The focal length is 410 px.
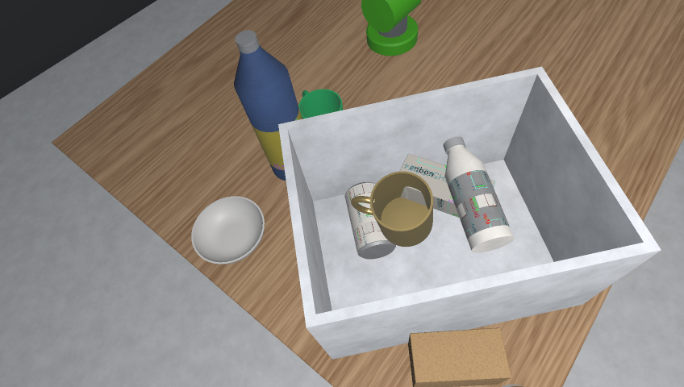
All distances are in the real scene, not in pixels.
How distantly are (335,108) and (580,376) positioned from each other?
1.12 metres

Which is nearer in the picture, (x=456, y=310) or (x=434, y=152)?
(x=456, y=310)

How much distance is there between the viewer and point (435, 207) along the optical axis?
64.4 centimetres

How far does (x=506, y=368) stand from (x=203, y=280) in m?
1.26

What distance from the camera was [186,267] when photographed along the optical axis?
5.173 ft

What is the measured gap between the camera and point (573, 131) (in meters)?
0.54

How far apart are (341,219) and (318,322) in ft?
1.05

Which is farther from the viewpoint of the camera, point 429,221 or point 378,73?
point 378,73

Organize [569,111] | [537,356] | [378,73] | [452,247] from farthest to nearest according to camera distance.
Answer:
[378,73] > [452,247] > [537,356] > [569,111]

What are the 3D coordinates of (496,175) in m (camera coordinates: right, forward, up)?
(0.291, 0.766, 0.034)

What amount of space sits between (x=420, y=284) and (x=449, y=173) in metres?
0.21

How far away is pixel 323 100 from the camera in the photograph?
0.84m

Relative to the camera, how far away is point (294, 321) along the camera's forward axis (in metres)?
0.67

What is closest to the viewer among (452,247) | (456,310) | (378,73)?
(456,310)

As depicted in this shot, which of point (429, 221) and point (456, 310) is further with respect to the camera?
point (429, 221)

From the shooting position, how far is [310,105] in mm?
840

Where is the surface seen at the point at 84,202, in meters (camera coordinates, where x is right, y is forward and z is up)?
(-1.135, 1.791, -0.041)

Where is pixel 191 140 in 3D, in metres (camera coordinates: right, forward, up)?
(-0.333, 0.900, 0.117)

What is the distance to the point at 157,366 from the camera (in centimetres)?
139.8

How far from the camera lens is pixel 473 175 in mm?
548

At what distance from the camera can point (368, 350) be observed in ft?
2.06

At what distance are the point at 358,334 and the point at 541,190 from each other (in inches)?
14.99

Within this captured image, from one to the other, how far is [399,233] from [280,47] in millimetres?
673
